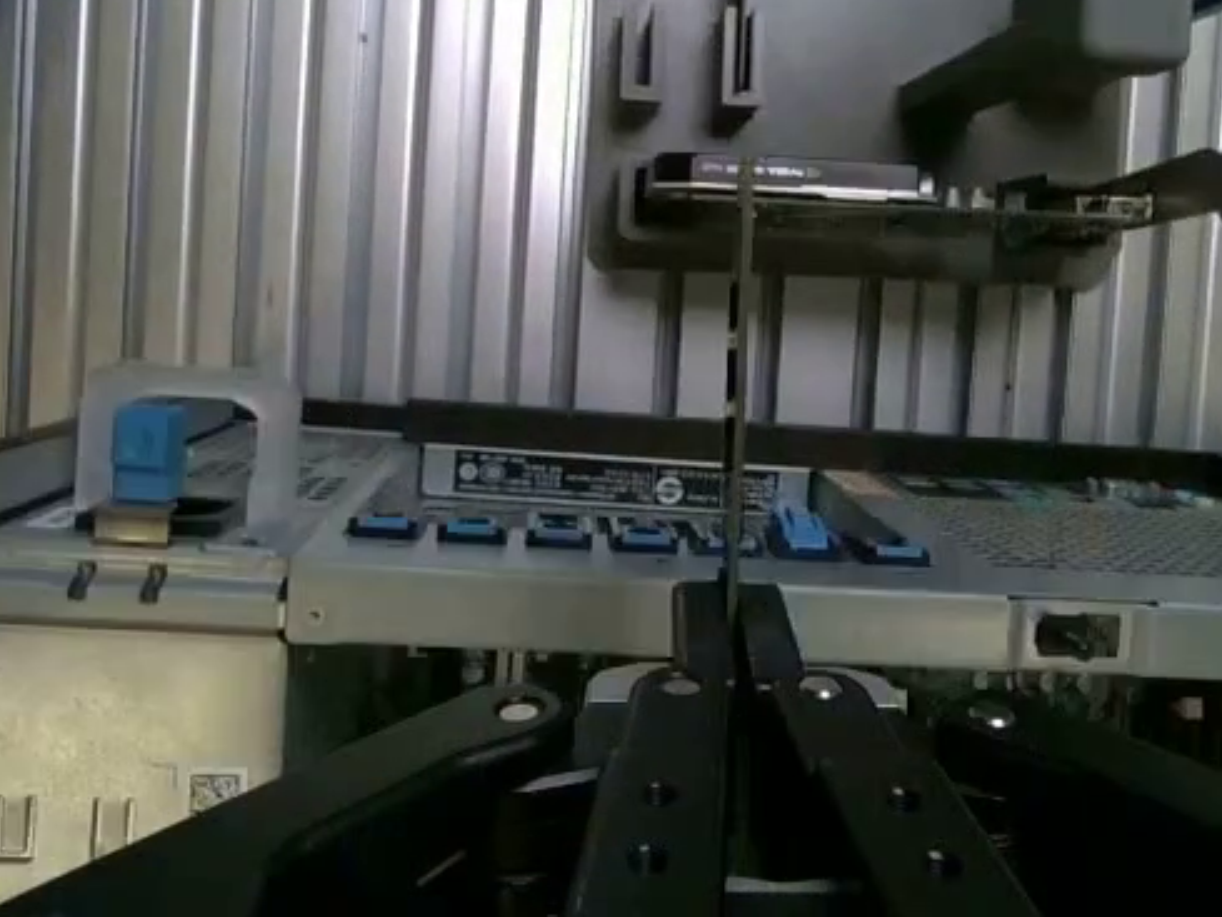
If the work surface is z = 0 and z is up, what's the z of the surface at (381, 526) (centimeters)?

About 14.5 centimeters.

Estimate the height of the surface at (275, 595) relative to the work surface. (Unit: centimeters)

About 16.7 centimeters.

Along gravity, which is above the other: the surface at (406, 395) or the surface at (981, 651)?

The surface at (981, 651).

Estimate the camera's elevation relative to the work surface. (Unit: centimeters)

About 37.7 centimeters.

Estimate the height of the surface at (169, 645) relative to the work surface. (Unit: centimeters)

About 16.4 centimeters.

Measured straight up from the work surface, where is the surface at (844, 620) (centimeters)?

About 16.9 centimeters.

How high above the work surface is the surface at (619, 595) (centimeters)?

About 16.9 centimeters.

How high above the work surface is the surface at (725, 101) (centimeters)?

About 3.0 centimeters.

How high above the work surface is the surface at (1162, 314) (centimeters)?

About 0.0 centimeters.

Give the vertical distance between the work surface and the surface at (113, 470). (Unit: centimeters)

About 15.5 centimeters.

